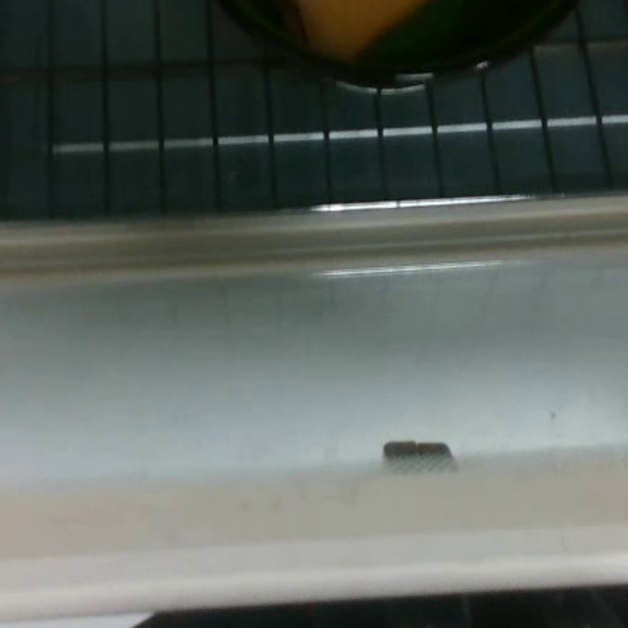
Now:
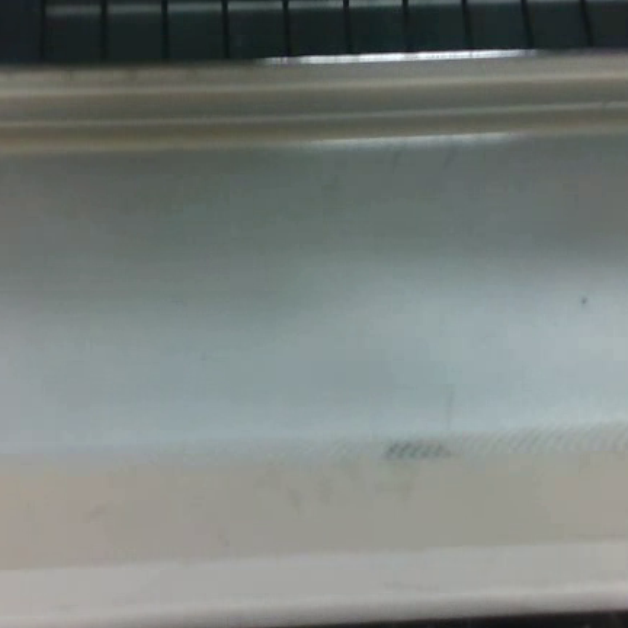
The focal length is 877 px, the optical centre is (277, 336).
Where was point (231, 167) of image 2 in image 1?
[223, 300]
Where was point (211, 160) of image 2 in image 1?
[204, 293]
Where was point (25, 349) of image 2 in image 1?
[33, 476]
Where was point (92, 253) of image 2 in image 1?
[94, 383]
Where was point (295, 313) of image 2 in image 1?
[280, 440]
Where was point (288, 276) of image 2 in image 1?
[274, 405]
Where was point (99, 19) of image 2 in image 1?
[102, 160]
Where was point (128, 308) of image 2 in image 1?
[127, 436]
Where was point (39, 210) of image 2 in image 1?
[47, 342]
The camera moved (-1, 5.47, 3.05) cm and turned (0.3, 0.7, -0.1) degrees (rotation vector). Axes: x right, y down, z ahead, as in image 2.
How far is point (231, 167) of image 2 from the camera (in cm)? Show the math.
Same point in image 1: (223, 300)
Lens distortion: small
With the camera's turn undone = (223, 300) rotated by (-0.3, -0.7, 0.1) degrees = (212, 304)
Disparity in y = 304 - 167 = 137 px
Pixels from centre = 304 - 336 = -32 px
Depth = (focal length * move down - pixels from centre * move ahead) / disparity = (877 * 5.47 - (-32) * 3.05) / 137 = (4797.19 - (-97.6)) / 137 = 4894.79 / 137 = 35.7 cm
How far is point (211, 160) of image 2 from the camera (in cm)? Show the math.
Same point in image 1: (204, 293)
Lens distortion: small
With the camera's turn undone = (204, 293) rotated by (-0.3, -0.7, 0.1) degrees = (193, 297)
Disparity in y = 297 - 160 = 137 px
Pixels from centre = 297 - 336 = -39 px
Depth = (focal length * move down - pixels from centre * move ahead) / disparity = (877 * 5.47 - (-39) * 3.05) / 137 = (4797.19 - (-118.95)) / 137 = 4916.14 / 137 = 35.9 cm
